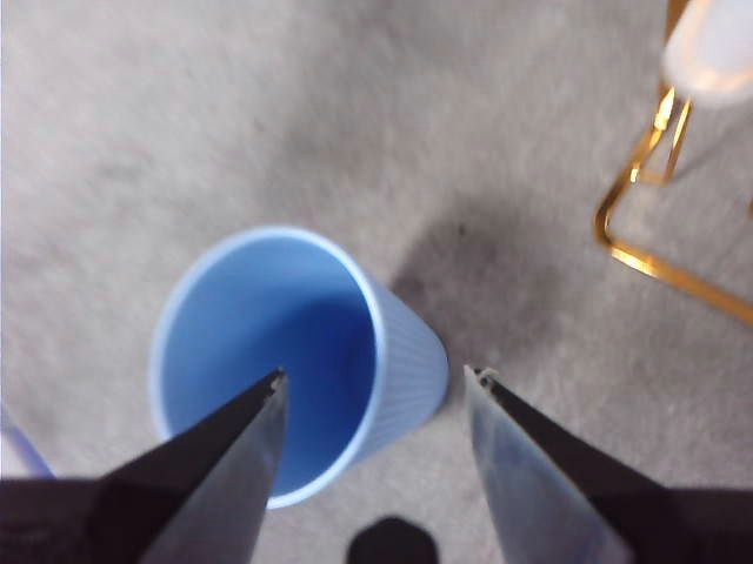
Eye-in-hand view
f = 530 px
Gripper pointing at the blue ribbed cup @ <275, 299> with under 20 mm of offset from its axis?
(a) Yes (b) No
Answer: (b) No
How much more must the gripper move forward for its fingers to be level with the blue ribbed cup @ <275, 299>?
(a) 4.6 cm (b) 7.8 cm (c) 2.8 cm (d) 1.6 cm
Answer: (b) 7.8 cm
